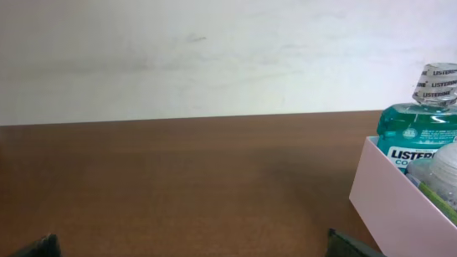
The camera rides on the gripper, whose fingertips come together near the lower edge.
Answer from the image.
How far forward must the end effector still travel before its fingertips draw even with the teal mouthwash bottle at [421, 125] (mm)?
176 mm
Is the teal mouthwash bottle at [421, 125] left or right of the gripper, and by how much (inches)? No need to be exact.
9 in right
